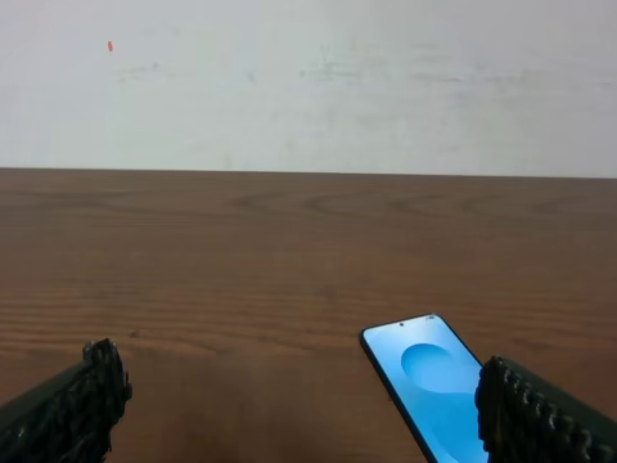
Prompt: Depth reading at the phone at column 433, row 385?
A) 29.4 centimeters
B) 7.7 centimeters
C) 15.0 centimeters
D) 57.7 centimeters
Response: A

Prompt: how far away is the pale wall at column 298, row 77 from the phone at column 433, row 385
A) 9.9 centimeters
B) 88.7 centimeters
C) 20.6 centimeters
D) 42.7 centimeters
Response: D

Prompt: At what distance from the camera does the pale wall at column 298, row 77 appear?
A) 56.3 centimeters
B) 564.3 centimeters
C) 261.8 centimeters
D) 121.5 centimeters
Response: A

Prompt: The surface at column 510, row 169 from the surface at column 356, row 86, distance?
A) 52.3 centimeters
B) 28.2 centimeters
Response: B

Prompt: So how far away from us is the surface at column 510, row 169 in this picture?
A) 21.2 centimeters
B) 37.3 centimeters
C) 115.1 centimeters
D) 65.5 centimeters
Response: D

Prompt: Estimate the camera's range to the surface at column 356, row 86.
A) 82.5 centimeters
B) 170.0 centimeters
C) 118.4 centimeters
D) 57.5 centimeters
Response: D

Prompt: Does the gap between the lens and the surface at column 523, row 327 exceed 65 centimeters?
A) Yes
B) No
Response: B

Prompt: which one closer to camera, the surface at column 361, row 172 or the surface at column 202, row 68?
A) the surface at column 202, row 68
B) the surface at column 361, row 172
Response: A

